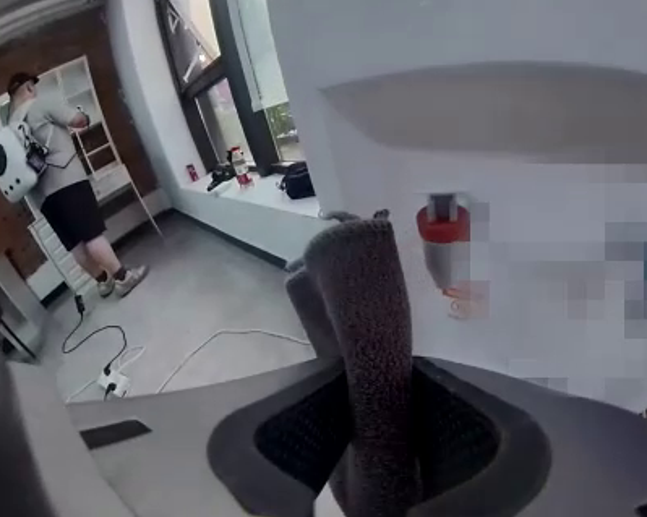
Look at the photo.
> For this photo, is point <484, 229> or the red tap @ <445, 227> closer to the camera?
The red tap @ <445, 227> is closest.
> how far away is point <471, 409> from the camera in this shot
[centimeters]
6.0 centimeters from the camera.
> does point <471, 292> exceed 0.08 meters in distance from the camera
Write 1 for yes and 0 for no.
1
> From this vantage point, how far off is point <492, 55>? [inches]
Point <492, 55> sits about 2.3 inches away.
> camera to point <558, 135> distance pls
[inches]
Around 2.5 inches.
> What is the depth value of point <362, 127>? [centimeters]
Point <362, 127> sits about 12.0 centimeters away.
